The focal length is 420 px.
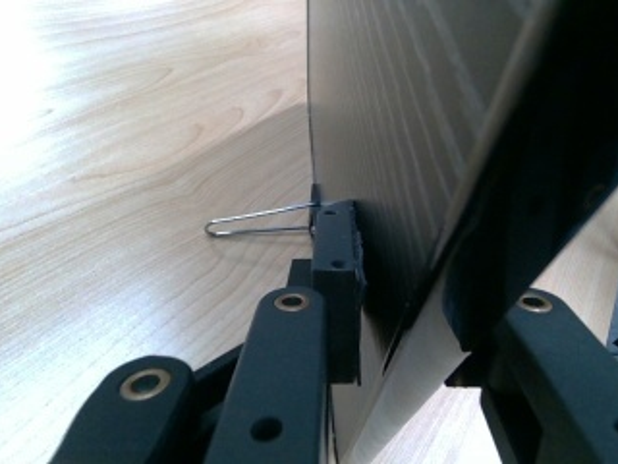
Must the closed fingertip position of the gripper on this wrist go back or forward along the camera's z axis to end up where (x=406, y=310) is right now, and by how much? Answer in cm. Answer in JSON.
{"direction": "back", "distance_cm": 4.0}

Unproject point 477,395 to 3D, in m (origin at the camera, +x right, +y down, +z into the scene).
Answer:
(0.109, 0.105, 0.261)

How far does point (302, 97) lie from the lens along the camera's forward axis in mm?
383

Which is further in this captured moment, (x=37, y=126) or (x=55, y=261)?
(x=37, y=126)

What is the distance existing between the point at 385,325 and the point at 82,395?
180 mm

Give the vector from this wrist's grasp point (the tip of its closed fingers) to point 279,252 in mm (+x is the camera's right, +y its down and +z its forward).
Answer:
(-38, 11, 170)

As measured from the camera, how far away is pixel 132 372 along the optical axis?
6.4 centimetres

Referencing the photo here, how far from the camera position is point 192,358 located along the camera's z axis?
0.226 meters

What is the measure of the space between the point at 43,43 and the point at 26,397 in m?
0.258

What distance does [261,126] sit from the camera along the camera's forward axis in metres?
0.345

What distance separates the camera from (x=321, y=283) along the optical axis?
84mm

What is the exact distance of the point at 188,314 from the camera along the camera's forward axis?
24.0 centimetres

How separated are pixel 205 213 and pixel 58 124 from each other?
0.113 meters

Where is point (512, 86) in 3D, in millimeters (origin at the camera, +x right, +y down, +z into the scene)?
(20, -14, 39)

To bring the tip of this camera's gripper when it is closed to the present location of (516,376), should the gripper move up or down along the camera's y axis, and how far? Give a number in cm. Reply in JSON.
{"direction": "down", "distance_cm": 2.1}

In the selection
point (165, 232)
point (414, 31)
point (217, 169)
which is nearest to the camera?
point (414, 31)

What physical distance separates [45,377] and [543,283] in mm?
351

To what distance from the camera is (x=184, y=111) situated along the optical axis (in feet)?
1.079

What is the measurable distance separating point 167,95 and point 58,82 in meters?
0.071

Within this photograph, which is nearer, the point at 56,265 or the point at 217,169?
the point at 56,265

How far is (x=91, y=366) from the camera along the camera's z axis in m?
0.212

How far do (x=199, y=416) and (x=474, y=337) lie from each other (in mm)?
46

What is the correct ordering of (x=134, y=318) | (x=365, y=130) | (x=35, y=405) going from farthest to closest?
(x=134, y=318) > (x=35, y=405) > (x=365, y=130)

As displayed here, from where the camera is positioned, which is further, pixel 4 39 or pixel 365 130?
pixel 4 39

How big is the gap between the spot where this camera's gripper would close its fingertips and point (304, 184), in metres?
0.217

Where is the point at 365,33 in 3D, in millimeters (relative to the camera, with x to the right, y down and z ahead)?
(15, -50, 106)

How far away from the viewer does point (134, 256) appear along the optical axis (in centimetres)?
25.0
